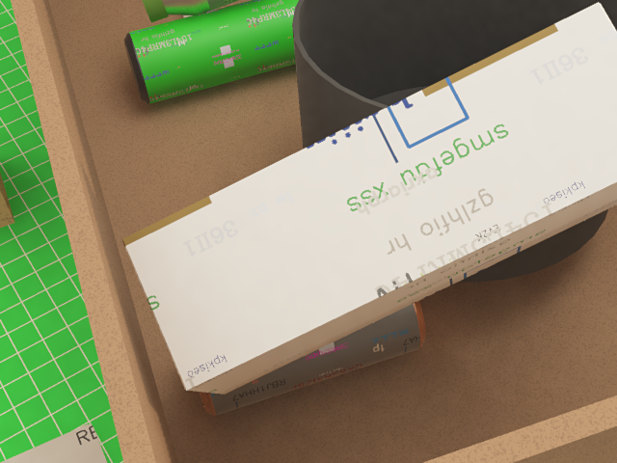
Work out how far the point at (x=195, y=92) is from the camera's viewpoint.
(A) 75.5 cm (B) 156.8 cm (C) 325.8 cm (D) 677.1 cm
A
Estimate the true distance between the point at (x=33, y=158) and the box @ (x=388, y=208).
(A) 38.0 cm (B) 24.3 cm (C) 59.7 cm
A
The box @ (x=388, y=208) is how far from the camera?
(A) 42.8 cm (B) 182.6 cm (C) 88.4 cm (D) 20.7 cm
A
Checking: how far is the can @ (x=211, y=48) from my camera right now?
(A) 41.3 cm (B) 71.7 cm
B
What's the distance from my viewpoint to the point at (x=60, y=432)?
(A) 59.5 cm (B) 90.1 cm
A
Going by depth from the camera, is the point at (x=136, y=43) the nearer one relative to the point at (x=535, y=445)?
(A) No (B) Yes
A
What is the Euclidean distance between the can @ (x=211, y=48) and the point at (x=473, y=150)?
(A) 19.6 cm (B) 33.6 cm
B
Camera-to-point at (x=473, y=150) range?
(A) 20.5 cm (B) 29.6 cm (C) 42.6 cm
C
